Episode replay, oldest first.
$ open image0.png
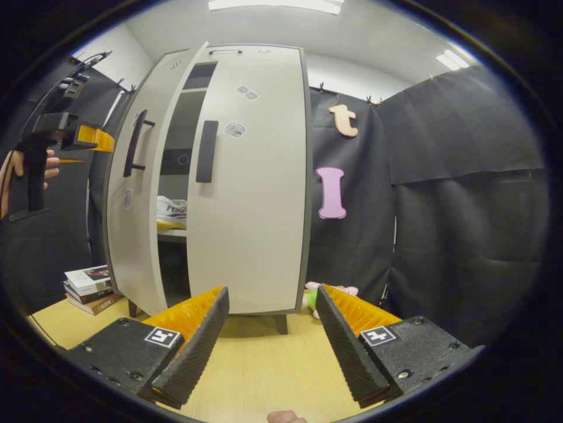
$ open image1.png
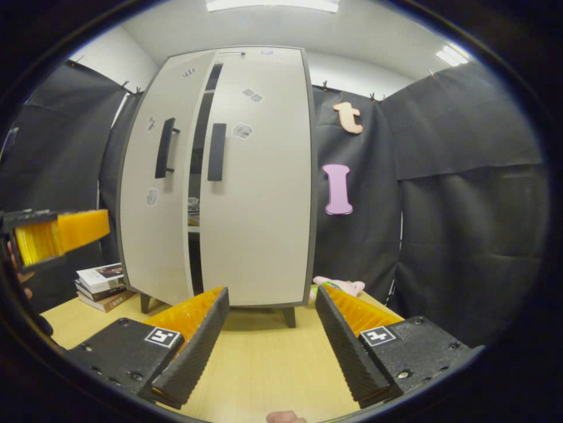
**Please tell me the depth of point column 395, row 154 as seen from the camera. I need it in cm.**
97.5 centimeters

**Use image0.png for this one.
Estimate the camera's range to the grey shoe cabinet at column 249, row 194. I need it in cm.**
37.1 centimeters

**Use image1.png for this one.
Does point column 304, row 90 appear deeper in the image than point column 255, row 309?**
No

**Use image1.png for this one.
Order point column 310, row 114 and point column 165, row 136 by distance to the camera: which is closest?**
Point column 165, row 136

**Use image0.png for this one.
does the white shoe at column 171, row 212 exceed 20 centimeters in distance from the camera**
Yes

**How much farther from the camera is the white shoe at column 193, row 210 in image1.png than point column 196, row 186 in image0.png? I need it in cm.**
8.9 centimeters

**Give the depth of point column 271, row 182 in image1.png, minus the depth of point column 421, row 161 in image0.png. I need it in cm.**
-37.3 centimeters

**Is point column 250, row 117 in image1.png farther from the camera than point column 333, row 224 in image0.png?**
No

